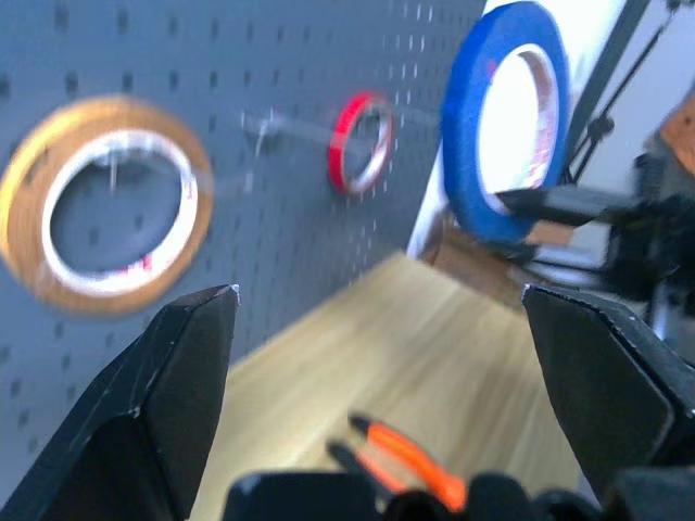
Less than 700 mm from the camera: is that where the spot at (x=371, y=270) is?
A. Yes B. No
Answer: A
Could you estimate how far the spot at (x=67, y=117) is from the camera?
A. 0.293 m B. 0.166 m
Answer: B
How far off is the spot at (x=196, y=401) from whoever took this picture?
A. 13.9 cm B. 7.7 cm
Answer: B
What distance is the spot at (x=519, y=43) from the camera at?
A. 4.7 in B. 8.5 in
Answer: B
